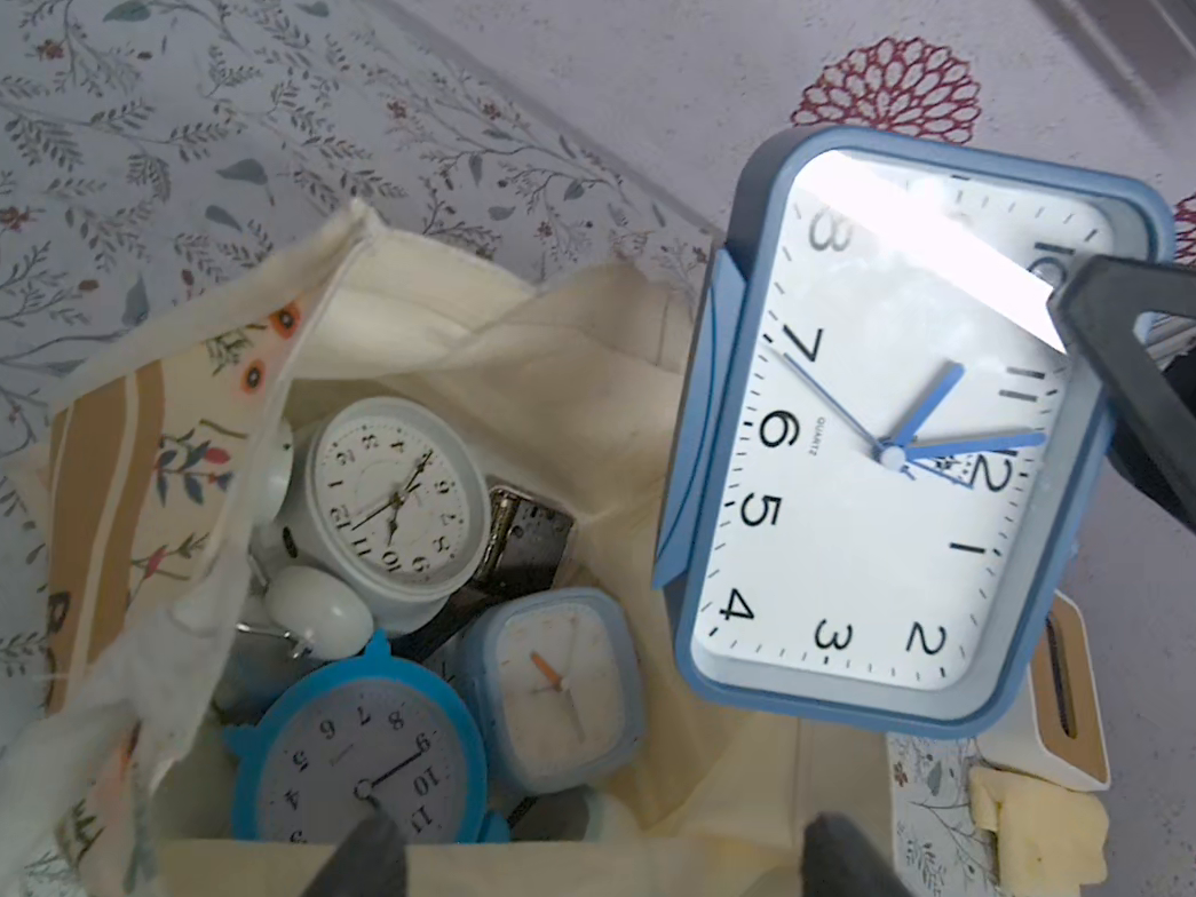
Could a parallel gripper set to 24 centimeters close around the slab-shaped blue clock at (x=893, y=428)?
Yep.

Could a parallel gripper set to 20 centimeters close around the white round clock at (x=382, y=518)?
Yep.

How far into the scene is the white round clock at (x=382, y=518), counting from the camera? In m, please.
0.367

